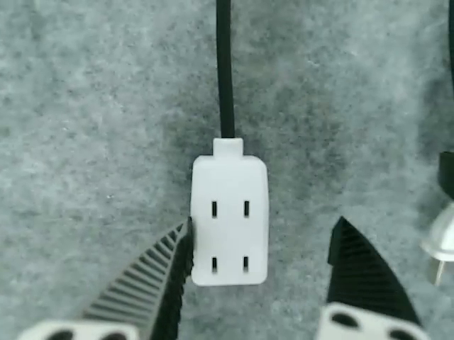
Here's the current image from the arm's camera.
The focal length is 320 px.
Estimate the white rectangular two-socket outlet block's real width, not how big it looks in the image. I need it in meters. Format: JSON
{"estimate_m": 0.030}

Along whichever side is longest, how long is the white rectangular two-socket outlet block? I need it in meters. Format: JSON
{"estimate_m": 0.056}

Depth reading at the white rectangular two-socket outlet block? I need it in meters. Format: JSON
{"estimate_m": 0.120}

